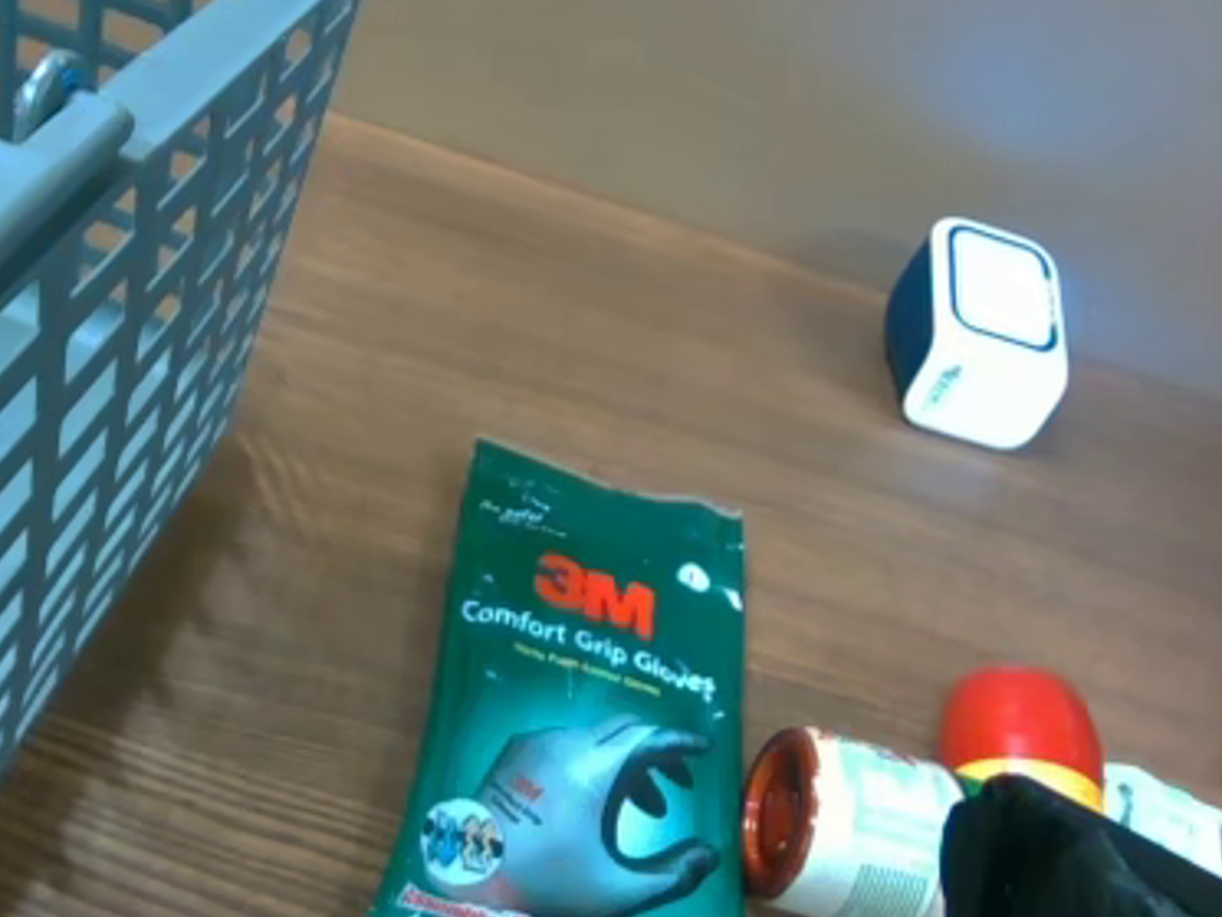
The white barcode scanner is staying where it is; to get the packet there, must it go farther from the camera or closer to it? -> farther
I need the white barcode scanner at the packet. Do I move it left or right in the picture? -> left
if the fingers only open to 20 cm, is the white barcode scanner too wide for them? -> no
